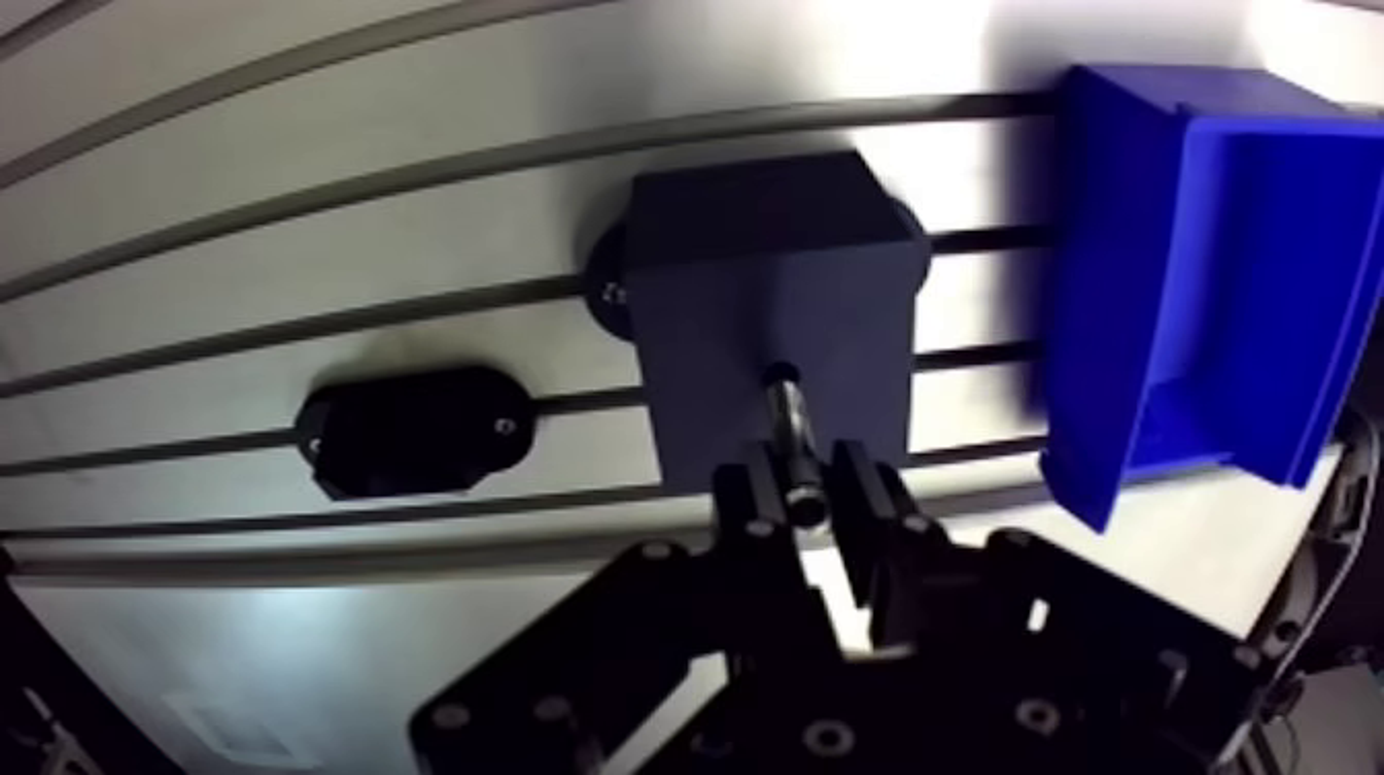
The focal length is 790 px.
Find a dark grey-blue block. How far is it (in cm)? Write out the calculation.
Position in the image: (773, 310)
Edges: (625, 338), (916, 304)
Apparent size = sqrt((916 - 625)^2 + (338 - 304)^2) = 293 px
True size ≈ 7.6 cm
Depth = focal length * true size / apparent size = 790 * 7.6 / 293 = 20.5 cm
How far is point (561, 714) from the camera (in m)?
0.10
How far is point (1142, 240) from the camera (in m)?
0.20
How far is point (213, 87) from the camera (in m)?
0.23
